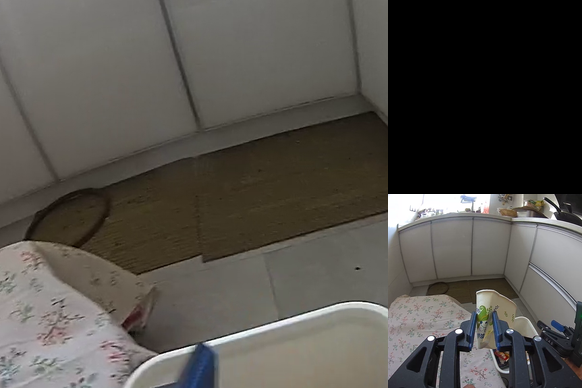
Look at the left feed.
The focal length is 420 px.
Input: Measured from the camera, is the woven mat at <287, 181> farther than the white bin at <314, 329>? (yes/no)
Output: yes
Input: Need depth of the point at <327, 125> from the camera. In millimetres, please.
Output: Approximately 1016 mm.
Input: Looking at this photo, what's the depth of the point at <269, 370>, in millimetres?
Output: About 306 mm.
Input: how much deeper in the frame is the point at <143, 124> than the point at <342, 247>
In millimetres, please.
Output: The gap is 321 mm.
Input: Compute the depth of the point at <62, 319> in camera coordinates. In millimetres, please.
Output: Maybe 399 mm.
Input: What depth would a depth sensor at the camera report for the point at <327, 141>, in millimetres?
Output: Its depth is about 957 mm.
